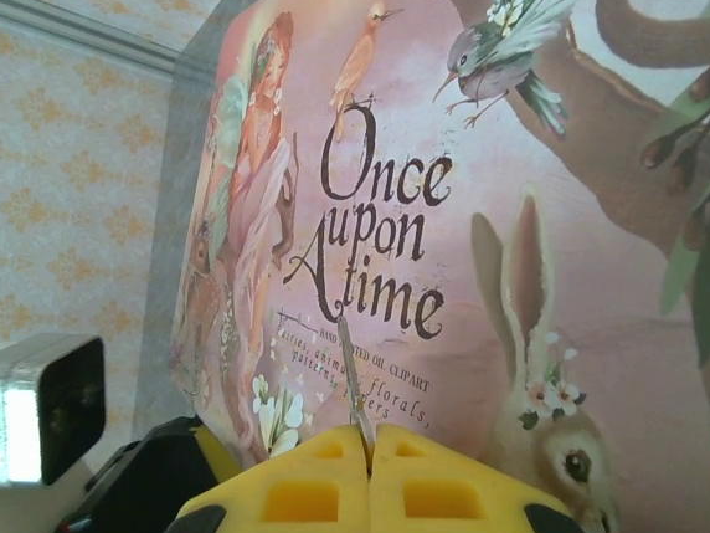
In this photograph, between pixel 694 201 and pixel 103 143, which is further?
pixel 103 143

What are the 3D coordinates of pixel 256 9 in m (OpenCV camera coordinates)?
(-0.041, -0.108, 0.204)

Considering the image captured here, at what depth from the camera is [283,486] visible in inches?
2.81

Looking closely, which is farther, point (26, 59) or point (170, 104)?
point (170, 104)

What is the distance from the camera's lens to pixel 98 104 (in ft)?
2.356

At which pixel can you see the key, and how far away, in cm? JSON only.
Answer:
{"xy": [358, 398], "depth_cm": 11.8}

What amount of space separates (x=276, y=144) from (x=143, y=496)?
5.89 inches

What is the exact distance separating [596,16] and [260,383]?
0.456 feet

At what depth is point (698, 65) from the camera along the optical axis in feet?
0.206

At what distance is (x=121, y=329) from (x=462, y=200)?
739 millimetres

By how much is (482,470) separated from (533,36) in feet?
0.247

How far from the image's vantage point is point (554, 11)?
8.3 cm

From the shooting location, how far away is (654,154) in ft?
0.218

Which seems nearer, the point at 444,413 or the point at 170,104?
the point at 444,413

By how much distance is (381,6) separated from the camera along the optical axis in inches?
5.08

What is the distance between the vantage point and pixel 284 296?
0.158m

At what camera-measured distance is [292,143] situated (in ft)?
0.535

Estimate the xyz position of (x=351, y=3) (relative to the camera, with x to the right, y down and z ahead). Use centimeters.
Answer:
(-0.1, -7.7, 14.2)
